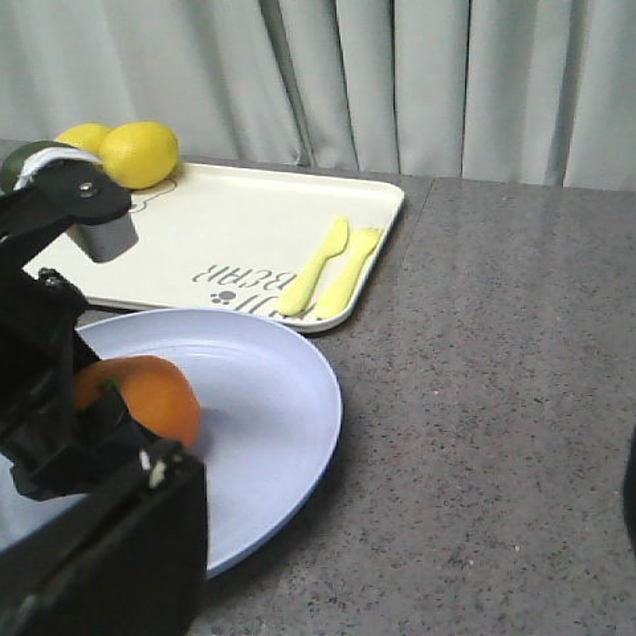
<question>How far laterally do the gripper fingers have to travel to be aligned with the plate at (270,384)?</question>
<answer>Best guess: 8.8 cm left.</answer>
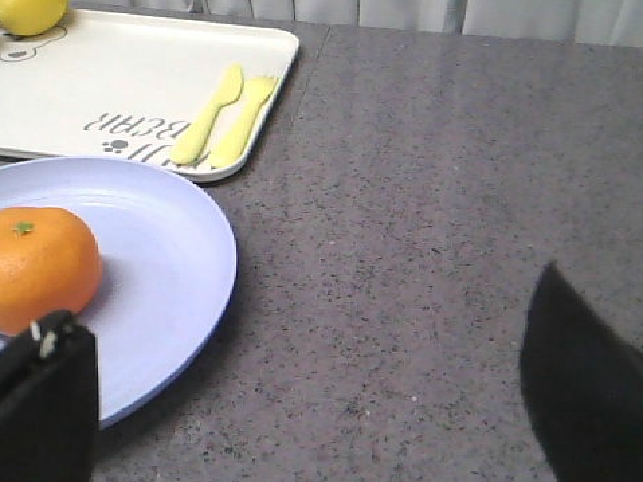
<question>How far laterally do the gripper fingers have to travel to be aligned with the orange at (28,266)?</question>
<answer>Best guess: 13.7 cm left.</answer>
